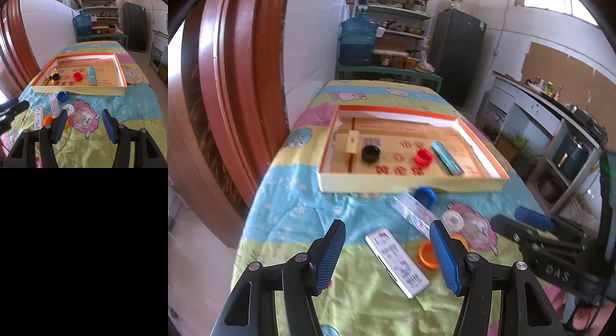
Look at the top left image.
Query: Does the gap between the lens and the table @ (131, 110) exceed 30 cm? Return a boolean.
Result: False
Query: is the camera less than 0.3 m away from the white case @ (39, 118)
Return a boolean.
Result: True
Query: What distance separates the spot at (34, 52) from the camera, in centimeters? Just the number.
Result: 35
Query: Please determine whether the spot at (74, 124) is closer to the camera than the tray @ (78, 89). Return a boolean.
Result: True
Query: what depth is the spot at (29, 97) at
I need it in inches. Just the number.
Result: 10
